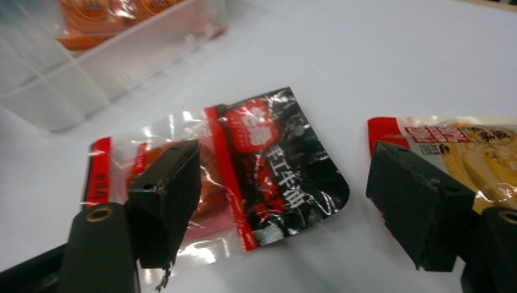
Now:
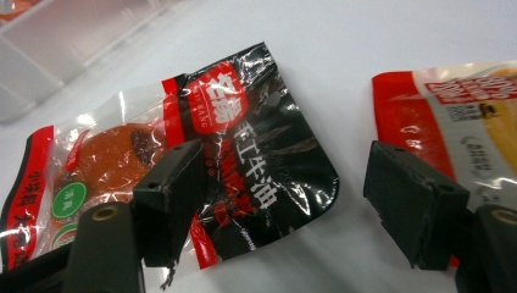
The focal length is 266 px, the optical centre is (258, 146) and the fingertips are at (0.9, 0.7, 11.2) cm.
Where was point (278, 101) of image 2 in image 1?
[302, 132]
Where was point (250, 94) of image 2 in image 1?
[277, 125]
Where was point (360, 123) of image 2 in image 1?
[359, 152]
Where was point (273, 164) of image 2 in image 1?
[301, 177]
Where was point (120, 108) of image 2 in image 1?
[169, 127]
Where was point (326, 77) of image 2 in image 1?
[333, 116]
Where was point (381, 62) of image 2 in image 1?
[373, 108]
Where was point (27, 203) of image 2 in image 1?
[98, 197]
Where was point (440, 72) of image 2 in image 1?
[415, 120]
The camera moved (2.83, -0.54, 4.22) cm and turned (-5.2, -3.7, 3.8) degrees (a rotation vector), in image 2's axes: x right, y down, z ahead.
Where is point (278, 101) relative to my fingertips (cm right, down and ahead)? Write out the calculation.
Match in image 1: (302, 132)
Lens distortion: small
Without the rotation = (302, 132) rotated by (5.2, 3.7, -3.8) degrees = (319, 104)
Parallax in x = 319 − 278 = 41 px
Pixels from centre = 319 − 258 = 61 px
Depth = (focal length × move right − pixels from centre × move ahead) / parallax = (266 × 2.83 − 61 × 4.22) / 41 = (752.78 − 257.42) / 41 = 495.36 / 41 = 12.1 cm
Right of the camera = (x − centre x) × depth / focal length = (278 − 258) × 12.1 / 266 = 0.9 cm
Down from the camera = (y − centre y) × depth / focal length = (101 − 146) × 12.1 / 266 = -2.0 cm
From the fingertips = (right, down, depth) − fingertips = (0.9, -2.0, 12.1) − (0.9, 0.7, 11.2) = (0.0, -2.7, 0.9) cm
Is that point where the fingertips would close? no
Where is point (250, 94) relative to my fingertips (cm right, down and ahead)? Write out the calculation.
Match in image 1: (277, 125)
Lens distortion: small
Without the rotation = (277, 125) rotated by (5.2, 3.7, -3.8) degrees = (292, 98)
Parallax in x = 292 − 250 = 42 px
Pixels from centre = 292 − 258 = 34 px
Depth = (focal length × move right − pixels from centre × move ahead) / parallax = (266 × 2.83 − 34 × 4.22) / 42 = (752.78 − 143.48) / 42 = 609.3 / 42 = 14.5 cm
Right of the camera = (x − centre x) × depth / focal length = (250 − 258) × 14.5 / 266 = -0.4 cm
Down from the camera = (y − centre y) × depth / focal length = (94 − 146) × 14.5 / 266 = -2.8 cm
From the fingertips = (right, down, depth) − fingertips = (-0.4, -2.8, 14.5) − (0.9, 0.7, 11.2) = (-1.3, -3.5, 3.3) cm
Is that point where the fingertips would close? no
